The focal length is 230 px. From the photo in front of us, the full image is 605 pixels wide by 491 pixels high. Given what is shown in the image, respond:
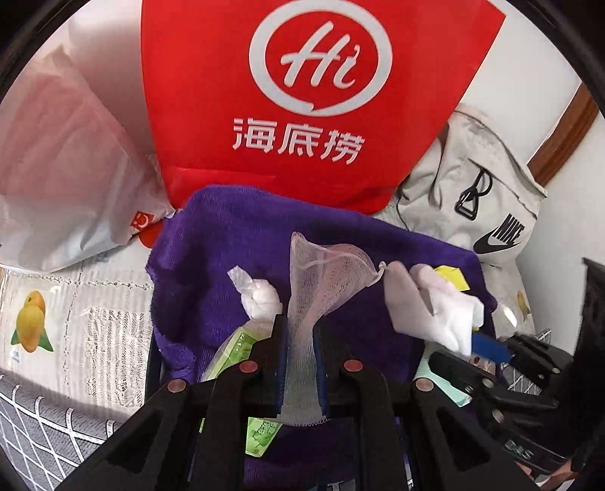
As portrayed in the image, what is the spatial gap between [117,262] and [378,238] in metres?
0.248

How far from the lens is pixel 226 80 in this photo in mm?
104

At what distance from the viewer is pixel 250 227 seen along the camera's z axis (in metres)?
0.194

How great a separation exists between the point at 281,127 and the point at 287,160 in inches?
1.23

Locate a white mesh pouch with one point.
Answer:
(321, 280)

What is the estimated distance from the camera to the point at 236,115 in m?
0.129

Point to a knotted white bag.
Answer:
(261, 298)

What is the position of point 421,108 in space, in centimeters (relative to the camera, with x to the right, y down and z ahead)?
(9.0, -11.3, 12.5)

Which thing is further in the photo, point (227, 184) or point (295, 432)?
point (227, 184)

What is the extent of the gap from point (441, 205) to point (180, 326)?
0.900 ft

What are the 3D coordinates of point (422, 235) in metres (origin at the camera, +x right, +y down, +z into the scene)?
(0.133, -0.029, 0.224)

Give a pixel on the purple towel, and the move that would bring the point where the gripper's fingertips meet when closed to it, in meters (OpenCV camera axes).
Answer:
(235, 242), offset (-0.054, -0.052, 0.061)

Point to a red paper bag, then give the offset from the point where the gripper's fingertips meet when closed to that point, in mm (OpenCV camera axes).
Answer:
[318, 98], offset (13, -140, -9)

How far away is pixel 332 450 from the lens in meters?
0.129

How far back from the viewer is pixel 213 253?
0.181 m

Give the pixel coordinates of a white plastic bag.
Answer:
[68,170]

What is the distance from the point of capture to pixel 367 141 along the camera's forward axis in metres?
0.155

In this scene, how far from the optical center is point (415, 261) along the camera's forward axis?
231mm

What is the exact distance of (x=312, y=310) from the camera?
0.390 feet

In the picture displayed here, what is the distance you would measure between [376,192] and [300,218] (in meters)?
0.080

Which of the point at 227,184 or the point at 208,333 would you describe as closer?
the point at 208,333

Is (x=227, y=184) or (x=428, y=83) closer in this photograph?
(x=428, y=83)
